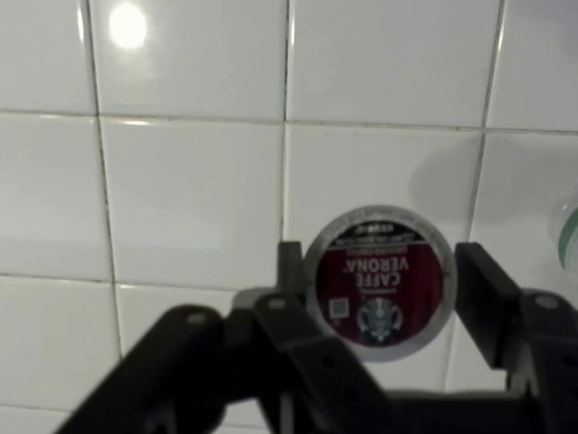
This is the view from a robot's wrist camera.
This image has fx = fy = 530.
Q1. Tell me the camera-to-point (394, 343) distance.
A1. Approximately 17.3 centimeters.

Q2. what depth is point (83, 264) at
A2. Approximately 35.3 centimeters.

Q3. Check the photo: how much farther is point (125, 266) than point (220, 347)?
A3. Approximately 23.5 centimeters.

